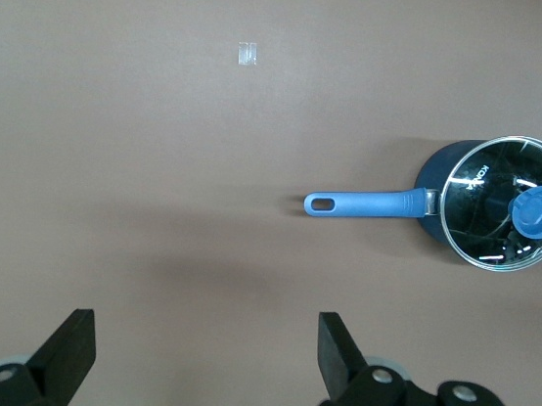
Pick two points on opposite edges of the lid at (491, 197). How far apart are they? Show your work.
True size ~ 16.2 cm
Endpoints: (491, 140), (491, 269)
Size in the image = 269 - 140 = 129 px
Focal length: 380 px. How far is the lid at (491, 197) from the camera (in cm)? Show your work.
Distance from the camera = focal length * true size / size in the image = 380 * 16.2 / 129 = 47.7 cm
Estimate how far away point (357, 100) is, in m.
0.533
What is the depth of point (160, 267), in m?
0.549
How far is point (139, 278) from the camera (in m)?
0.550
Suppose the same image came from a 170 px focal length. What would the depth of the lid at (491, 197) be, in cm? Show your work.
Distance from the camera = focal length * true size / size in the image = 170 * 16.2 / 129 = 21.3 cm
